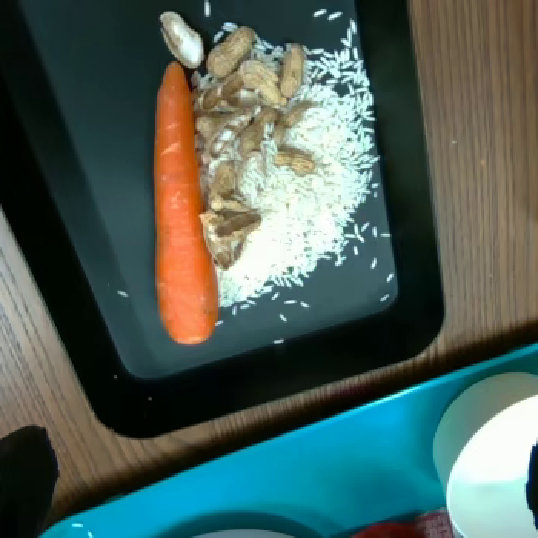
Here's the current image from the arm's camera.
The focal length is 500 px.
In the camera's view, would moving the gripper a little to the left bring it sideways nearer to the carrot? Return JSON. -> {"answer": "yes"}
To slide the shallow black rectangular tray at pixel (62,137) toward the centre of the photo, which side of it should I push, right or left? Return JSON. -> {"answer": "left"}
Quick one, camera's view: which side of the carrot is closer to the gripper, right or left? Return JSON. -> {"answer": "right"}
